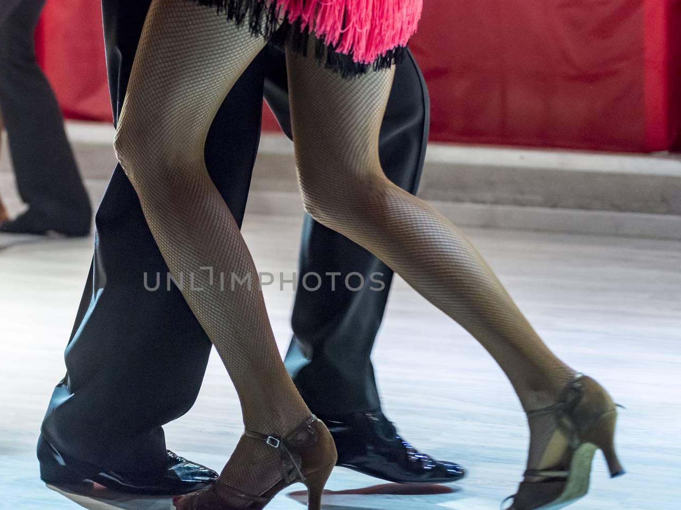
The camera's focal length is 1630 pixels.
Query: How much distance separates the camera from the black leather shoe at [124, 481] (centimeters)? A rough figure will do.
Result: ~250 cm
Query: How much distance separates the camera from the woman's high-heeled sandal at [295, 465] (centimeters)? A rough figure will do.
Result: ~230 cm
Query: How much distance separates the camera from point [119, 309] (centimeters)? A rough figure will do.
Result: ~248 cm
Query: How much distance separates the camera from point [454, 437] (centimeters)? A rough figure will do.
Result: ~278 cm
Query: How much distance separates the camera from point [343, 40] (centimeters)? A rough figure will do.
Result: ~221 cm
